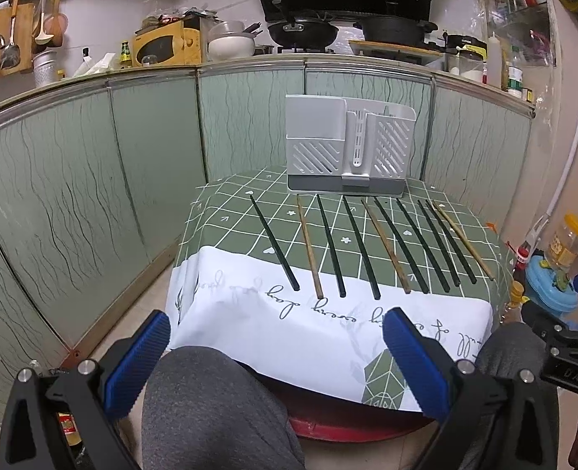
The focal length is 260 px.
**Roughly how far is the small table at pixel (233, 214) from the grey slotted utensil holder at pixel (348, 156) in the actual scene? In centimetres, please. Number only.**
23.3

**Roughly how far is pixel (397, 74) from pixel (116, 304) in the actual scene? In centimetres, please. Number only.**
120.7

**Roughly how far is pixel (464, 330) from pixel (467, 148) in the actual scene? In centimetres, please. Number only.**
77.8

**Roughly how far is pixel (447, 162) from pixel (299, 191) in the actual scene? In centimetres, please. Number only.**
64.3

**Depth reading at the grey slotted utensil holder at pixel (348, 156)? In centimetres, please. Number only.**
45.1

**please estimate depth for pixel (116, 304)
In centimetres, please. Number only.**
69.3

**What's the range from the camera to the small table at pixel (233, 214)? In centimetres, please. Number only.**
42.0

